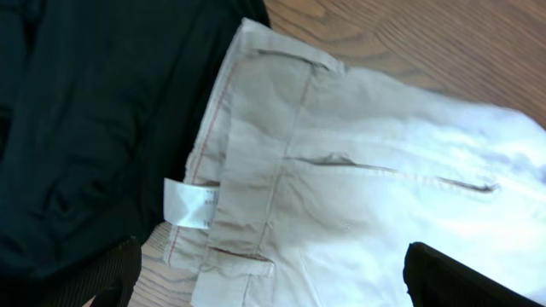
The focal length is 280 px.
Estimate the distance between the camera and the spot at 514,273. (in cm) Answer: Roughly 27.2 cm.
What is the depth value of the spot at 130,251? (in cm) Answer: Roughly 9.0 cm.
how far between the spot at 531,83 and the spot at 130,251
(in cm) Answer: Roughly 34.2 cm.
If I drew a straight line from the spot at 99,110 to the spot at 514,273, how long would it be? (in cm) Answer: Roughly 41.8 cm.
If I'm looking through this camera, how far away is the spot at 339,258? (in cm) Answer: Roughly 26.3 cm.
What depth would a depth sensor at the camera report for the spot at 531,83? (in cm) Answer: Roughly 25.3 cm.
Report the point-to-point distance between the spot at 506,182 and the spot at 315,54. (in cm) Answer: Roughly 21.7 cm.
